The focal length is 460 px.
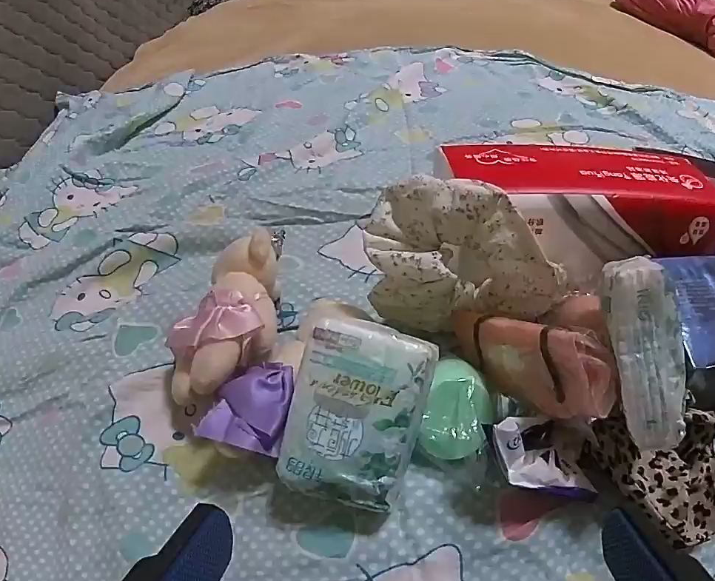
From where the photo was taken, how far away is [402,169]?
0.39 m

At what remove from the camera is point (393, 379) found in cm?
17.3

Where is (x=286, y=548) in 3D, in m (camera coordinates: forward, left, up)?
(0.187, 0.037, -0.118)

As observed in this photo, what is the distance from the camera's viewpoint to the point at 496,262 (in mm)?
205

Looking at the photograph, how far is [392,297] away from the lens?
0.23m

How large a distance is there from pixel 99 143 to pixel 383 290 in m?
0.41

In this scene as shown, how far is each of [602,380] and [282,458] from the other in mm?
138

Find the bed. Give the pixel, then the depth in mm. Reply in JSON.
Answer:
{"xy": [425, 9], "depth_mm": 779}

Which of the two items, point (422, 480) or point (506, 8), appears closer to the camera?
point (422, 480)

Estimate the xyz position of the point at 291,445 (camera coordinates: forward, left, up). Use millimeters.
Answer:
(182, 29, -64)

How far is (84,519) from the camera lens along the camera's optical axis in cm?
19.5

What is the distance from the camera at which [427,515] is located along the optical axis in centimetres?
18.8

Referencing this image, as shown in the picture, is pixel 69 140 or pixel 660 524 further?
pixel 69 140

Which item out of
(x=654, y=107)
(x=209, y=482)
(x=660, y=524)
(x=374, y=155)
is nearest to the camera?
(x=660, y=524)

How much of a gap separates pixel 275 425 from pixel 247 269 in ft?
0.30

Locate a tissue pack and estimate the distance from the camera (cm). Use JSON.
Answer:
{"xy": [355, 423], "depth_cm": 17.3}

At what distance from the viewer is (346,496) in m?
0.17

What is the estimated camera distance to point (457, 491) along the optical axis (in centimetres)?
19.2

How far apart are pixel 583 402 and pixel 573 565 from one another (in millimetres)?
87
